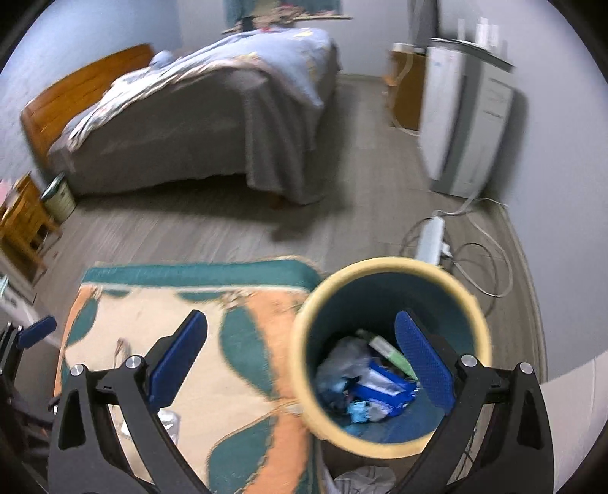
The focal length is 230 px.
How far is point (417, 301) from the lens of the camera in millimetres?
326

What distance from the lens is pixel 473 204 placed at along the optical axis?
0.757 meters

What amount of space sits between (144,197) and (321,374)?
1.124 meters

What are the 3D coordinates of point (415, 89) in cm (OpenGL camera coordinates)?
(65.7, 91.5, -98.7)

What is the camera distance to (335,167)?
950 mm

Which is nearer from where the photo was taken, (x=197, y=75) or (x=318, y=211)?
(x=197, y=75)

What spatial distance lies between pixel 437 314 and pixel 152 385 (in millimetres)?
368

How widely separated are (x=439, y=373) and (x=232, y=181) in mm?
993

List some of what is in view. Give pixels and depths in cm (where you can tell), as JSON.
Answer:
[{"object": "power strip", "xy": [429, 239], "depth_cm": 60.0}, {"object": "small green pail", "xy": [59, 198]}, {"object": "blue packet", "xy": [380, 384], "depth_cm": 35.9}, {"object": "bed", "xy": [213, 114], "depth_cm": 56.5}, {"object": "white appliance", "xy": [467, 122], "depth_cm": 55.4}, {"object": "bin", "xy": [298, 353], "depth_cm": 24.3}]

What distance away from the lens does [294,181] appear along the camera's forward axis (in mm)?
719

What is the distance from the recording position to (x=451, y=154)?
67.5 centimetres

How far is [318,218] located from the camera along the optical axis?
0.759 m

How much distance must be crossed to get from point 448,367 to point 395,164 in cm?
105.1

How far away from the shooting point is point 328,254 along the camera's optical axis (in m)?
0.666

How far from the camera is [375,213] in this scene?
29.74 inches

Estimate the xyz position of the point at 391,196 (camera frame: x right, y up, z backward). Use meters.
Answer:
(0.337, 0.194, -0.808)

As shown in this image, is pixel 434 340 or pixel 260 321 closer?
pixel 434 340

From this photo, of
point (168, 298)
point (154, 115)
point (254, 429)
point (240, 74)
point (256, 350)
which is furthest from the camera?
point (154, 115)
